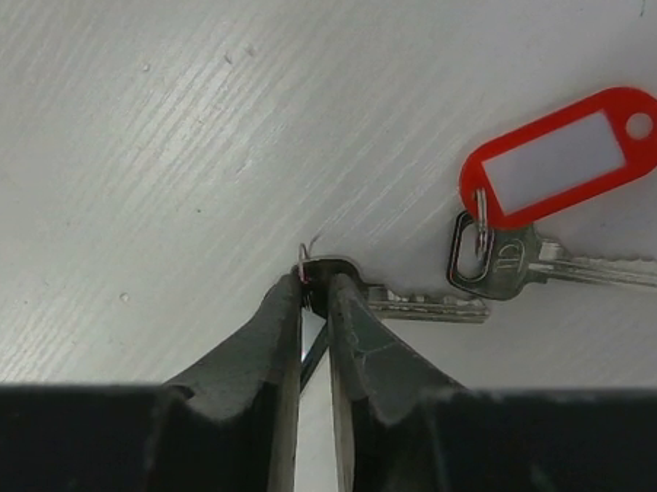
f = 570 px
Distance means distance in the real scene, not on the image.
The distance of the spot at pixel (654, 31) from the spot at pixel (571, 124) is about 0.026m.
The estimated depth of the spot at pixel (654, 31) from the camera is 0.124m.
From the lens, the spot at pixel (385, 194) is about 0.146m away.
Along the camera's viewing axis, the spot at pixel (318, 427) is 0.170m out.
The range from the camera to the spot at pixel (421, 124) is 0.139m.
